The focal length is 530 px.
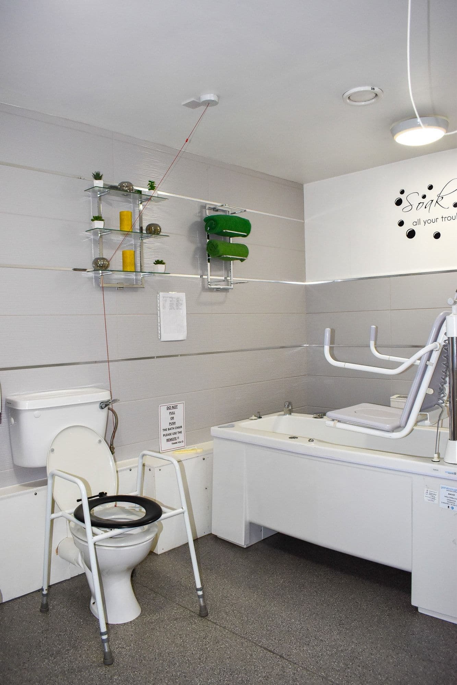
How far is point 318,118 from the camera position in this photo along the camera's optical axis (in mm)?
2947

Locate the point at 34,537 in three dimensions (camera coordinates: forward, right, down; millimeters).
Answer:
(2592, -953, 957)

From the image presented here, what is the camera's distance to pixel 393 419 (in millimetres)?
2385

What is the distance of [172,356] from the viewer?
3406 millimetres

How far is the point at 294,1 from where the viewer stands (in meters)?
1.87

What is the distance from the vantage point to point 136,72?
2.35 metres

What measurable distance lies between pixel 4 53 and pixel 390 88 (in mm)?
1752

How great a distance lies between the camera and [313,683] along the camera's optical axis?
1.91 m

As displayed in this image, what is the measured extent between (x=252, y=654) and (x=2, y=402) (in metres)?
1.62

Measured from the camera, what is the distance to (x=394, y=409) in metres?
2.80

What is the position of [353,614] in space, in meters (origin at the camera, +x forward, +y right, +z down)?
(2.36, 0.56, 1.22)

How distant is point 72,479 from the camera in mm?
2201

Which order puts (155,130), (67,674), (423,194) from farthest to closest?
(423,194) → (155,130) → (67,674)

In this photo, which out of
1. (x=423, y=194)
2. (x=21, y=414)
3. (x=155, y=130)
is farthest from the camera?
(x=423, y=194)

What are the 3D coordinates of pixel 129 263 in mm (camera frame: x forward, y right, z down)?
(3045, -573, -455)

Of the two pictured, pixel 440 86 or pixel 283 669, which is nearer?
pixel 283 669

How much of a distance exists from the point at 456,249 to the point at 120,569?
2.84m

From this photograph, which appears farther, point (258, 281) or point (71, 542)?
point (258, 281)

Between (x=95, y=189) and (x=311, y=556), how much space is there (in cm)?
238

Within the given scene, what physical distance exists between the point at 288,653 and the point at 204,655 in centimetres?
33

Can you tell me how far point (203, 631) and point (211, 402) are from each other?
162 cm

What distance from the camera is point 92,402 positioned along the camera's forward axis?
273 cm

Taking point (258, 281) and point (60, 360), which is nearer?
point (60, 360)
